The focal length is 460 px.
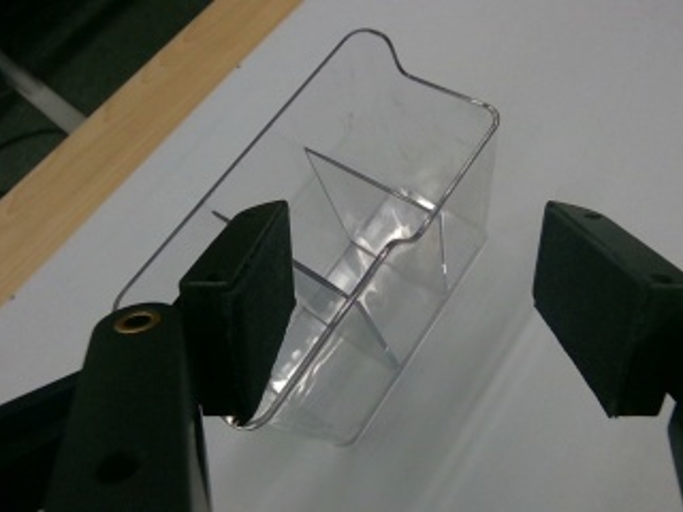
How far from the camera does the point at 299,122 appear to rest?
171mm

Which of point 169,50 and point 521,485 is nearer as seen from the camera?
point 521,485

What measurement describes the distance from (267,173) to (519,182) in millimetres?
142

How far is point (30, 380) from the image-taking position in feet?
0.88

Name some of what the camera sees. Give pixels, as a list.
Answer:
- clear divided box [357, 257]

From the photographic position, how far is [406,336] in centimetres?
21.6

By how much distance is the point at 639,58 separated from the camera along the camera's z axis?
254 millimetres

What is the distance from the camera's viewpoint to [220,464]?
0.726 ft

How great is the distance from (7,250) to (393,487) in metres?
0.30

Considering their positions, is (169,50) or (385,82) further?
(169,50)

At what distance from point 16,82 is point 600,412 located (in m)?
1.84

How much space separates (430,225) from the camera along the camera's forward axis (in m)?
0.14

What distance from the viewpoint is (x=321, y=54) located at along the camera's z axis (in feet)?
1.04

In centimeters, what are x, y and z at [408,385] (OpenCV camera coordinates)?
(3.2, 6.0, 21.3)

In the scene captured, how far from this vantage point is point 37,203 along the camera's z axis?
1.147 ft

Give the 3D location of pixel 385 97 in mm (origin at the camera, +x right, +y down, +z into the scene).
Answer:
(18, -65, 188)

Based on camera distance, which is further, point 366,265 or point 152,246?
point 152,246

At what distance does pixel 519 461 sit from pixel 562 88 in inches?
8.07
